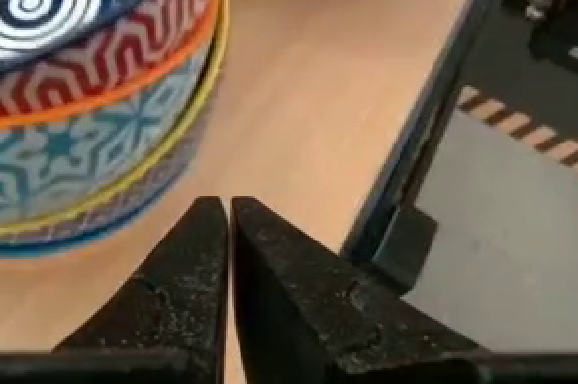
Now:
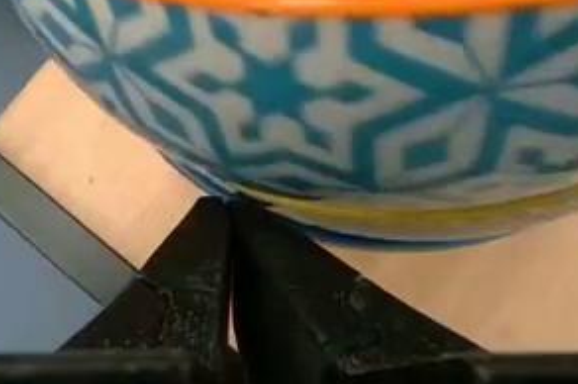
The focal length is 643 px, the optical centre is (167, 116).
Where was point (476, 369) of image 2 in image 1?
on the gripper
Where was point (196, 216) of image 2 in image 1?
on the gripper
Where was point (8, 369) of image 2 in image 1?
on the gripper
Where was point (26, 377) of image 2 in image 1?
on the gripper
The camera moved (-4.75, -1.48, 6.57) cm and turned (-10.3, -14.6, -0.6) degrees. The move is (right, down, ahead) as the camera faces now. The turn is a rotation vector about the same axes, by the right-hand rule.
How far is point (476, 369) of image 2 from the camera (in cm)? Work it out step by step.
Same point in image 1: it moves with the camera, so can't triangulate
Depth ≈ 3.6 cm
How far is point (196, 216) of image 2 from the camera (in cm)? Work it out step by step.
Same point in image 1: it moves with the camera, so can't triangulate
Depth ≈ 9.6 cm
